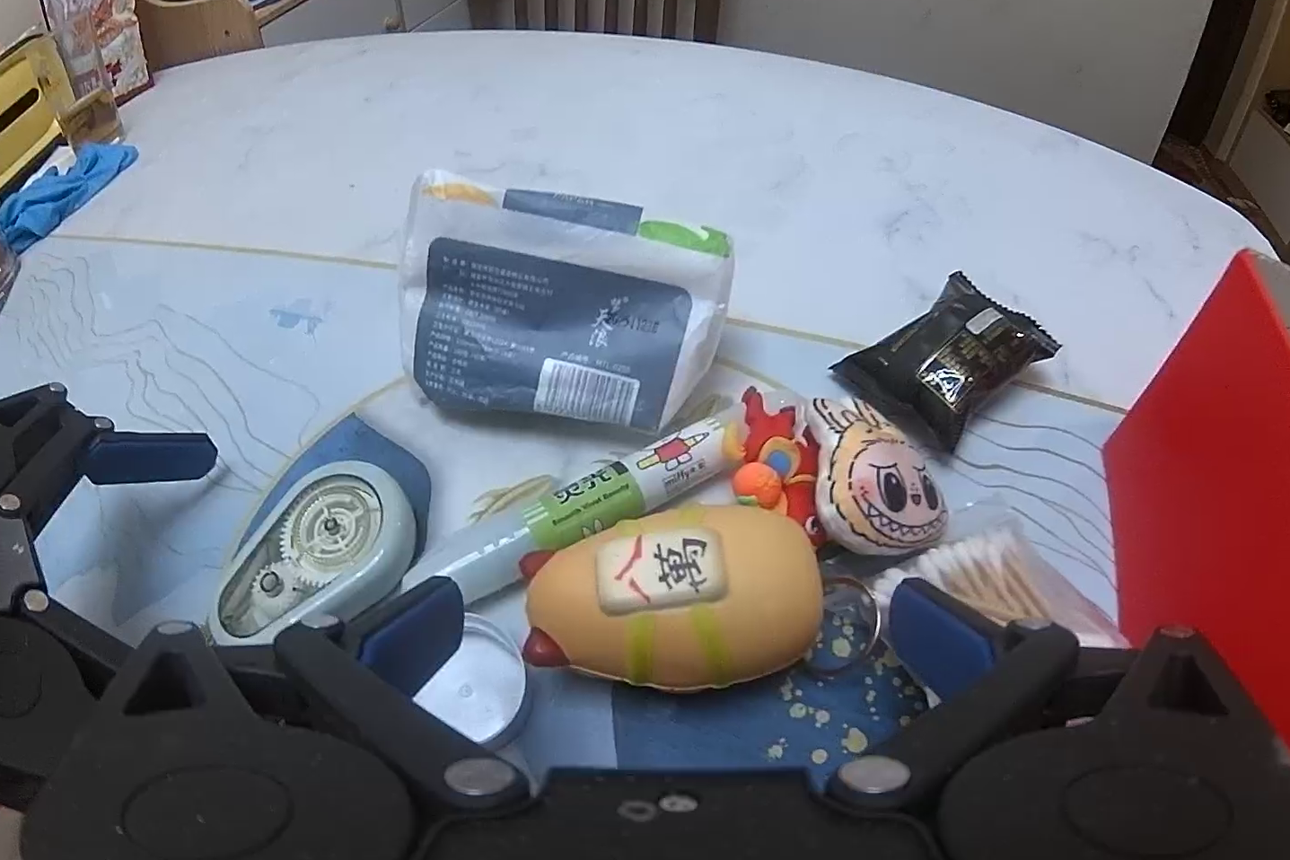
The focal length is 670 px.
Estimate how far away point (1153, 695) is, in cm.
6.4
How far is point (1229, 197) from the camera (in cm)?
185.6
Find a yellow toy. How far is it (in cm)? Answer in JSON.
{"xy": [677, 605], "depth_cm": 14.9}
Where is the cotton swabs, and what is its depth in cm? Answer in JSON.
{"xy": [991, 578], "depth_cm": 17.3}
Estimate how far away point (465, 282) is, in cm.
21.5
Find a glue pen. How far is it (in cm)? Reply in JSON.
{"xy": [587, 506], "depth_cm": 19.7}
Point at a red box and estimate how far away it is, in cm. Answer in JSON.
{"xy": [1233, 533], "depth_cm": 13.7}
